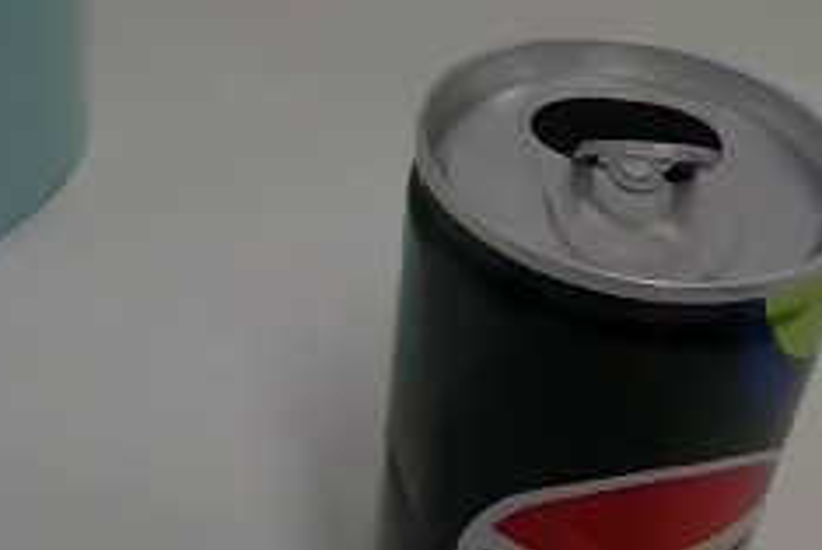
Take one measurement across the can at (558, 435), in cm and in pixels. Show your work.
Physical size ≈ 4.7 cm
Edge pixels: (391, 411), (775, 466)
Size in the image = √((775 − 391)² + (466 − 411)²) = 388 px
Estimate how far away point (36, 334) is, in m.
0.280
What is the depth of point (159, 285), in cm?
29.8
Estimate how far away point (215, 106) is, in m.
0.362
